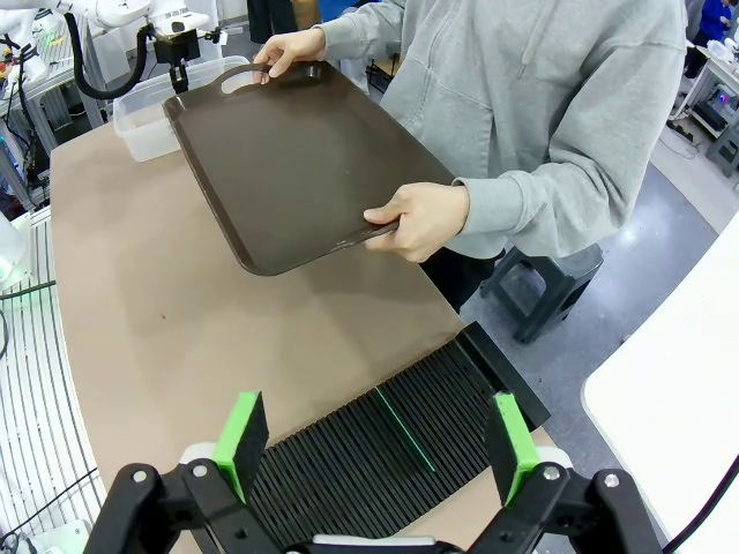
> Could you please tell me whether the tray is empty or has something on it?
The tray is empty.
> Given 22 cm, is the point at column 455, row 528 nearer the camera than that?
nope
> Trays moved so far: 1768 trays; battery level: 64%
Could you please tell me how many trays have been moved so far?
So far, 1768 trays have been moved.
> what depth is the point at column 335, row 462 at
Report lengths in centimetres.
Roughly 49.8 cm.
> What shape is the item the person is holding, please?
It is rectangular with rounded corners.
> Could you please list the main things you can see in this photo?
I can see a person in a grey hoodie, a brown tray, a clear plastic container, a black ridged rack, a stool, a table and parts of robot arms.
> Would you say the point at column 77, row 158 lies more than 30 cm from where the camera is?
yep
